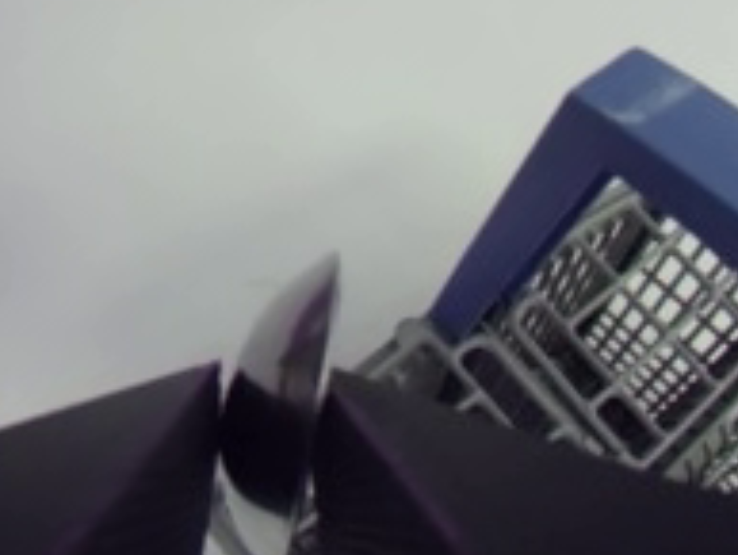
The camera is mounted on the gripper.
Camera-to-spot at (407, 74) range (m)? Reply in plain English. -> About 0.381 m from the camera.
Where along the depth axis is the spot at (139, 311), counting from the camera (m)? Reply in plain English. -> About 0.317 m from the camera.
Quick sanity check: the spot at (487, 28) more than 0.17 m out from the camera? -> Yes.
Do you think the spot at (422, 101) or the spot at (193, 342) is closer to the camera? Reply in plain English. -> Closer: the spot at (193, 342)
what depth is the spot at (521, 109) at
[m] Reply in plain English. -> The spot at (521, 109) sits about 0.377 m away.
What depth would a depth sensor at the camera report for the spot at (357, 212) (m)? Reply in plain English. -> About 0.345 m from the camera.
